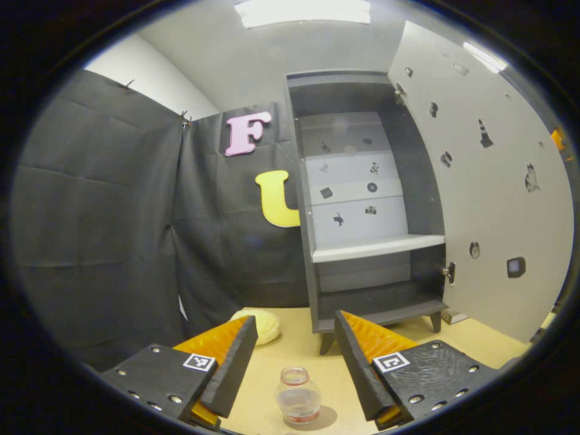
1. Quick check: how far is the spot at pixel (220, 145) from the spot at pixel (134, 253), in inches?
around 33.3 inches
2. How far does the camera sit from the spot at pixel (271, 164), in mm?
around 983 millimeters
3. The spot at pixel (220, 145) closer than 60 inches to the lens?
yes
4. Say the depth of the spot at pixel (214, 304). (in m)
around 0.950 meters
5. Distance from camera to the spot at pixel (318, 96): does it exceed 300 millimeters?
yes
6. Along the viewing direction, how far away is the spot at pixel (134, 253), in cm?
around 68.4 centimeters
